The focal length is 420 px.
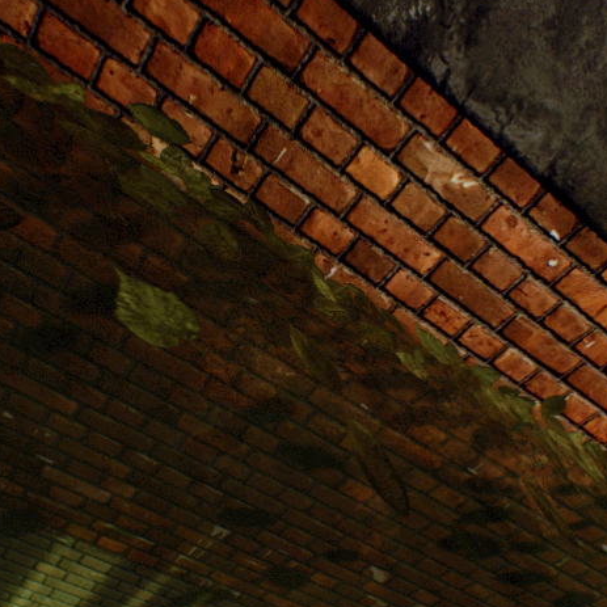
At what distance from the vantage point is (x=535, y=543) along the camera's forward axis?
1932 millimetres

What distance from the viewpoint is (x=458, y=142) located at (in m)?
1.09

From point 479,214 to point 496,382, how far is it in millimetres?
610

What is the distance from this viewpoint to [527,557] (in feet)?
6.51

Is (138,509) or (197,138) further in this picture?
(138,509)

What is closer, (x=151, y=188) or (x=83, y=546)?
(x=151, y=188)

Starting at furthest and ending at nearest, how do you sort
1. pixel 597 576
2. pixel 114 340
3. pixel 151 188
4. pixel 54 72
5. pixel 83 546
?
pixel 597 576, pixel 83 546, pixel 114 340, pixel 54 72, pixel 151 188

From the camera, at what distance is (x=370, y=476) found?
2.06 feet

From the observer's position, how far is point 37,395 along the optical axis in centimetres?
146

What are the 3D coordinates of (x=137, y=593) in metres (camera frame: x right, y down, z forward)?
(-0.86, 1.49, 2.11)

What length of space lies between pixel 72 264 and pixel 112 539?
4.59 ft

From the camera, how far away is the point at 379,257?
1.24 meters

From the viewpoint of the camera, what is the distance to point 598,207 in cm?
112

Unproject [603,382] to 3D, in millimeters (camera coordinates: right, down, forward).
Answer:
(988, 259, 1490)

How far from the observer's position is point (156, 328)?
0.56m

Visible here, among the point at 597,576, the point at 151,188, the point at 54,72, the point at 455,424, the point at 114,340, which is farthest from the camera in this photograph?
the point at 597,576

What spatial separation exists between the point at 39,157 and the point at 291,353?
0.93 meters

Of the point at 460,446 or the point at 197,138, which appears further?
the point at 460,446

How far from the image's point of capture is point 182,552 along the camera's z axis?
6.37ft

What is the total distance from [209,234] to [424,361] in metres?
0.68

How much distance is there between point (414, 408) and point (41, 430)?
140 centimetres

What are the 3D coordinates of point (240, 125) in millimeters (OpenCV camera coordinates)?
(-162, -451, 1043)

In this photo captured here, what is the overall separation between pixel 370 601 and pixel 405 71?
2.34 m
